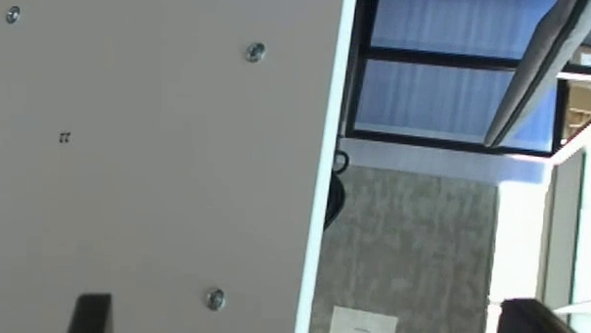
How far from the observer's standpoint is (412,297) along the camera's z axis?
2.433m

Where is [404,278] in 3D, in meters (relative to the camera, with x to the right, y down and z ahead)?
(0.352, 0.374, 2.447)

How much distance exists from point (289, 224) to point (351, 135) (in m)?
2.064

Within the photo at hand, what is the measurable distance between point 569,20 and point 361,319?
5.075 ft

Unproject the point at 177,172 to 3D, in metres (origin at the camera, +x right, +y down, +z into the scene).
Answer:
(-0.047, 0.002, 0.281)

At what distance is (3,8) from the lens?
35.7 cm

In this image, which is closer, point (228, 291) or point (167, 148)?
point (228, 291)

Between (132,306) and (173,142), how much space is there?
6.7cm

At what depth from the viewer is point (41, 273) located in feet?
0.978

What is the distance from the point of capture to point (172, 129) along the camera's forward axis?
0.944 ft

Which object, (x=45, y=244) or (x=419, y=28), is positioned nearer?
(x=45, y=244)

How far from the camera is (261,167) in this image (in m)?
0.266

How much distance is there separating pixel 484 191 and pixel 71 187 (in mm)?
2363

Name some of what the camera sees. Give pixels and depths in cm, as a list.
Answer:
- door (128, 157): 29.4 cm

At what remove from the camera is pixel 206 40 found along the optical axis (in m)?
0.293

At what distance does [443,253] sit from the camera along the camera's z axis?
8.145 feet

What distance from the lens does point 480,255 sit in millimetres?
2495

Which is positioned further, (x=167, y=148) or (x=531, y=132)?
(x=531, y=132)
